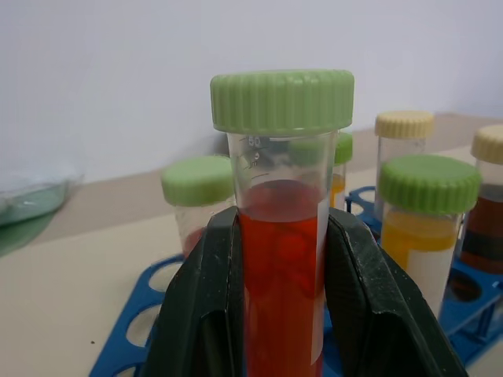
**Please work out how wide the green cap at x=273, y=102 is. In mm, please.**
about 13 millimetres

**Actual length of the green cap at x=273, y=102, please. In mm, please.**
about 32 millimetres

